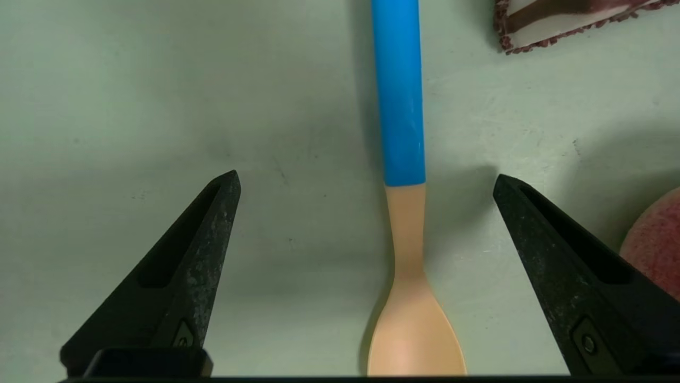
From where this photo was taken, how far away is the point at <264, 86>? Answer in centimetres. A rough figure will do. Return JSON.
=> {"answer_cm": 13}
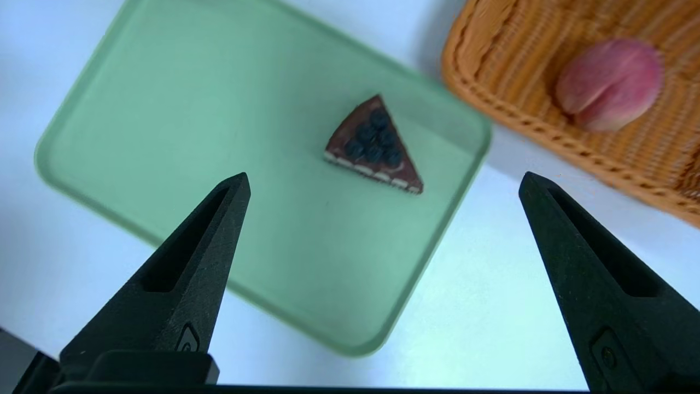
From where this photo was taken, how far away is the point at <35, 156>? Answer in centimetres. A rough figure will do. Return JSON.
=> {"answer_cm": 34}
